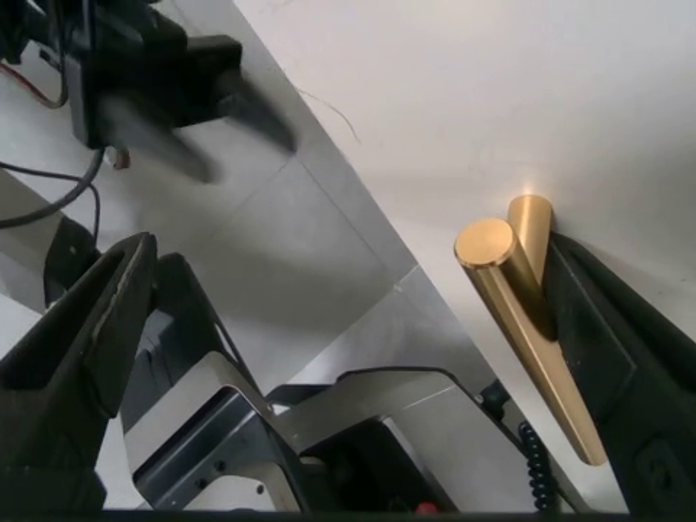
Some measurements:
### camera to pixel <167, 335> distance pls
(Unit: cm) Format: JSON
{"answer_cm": 56.0}

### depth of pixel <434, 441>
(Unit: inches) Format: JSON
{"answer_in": 23.1}

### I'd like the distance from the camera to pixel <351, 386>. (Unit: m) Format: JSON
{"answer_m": 0.705}

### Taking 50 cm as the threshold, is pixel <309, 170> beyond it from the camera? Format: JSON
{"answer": true}

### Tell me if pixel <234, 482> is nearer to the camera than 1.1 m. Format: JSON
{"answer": true}

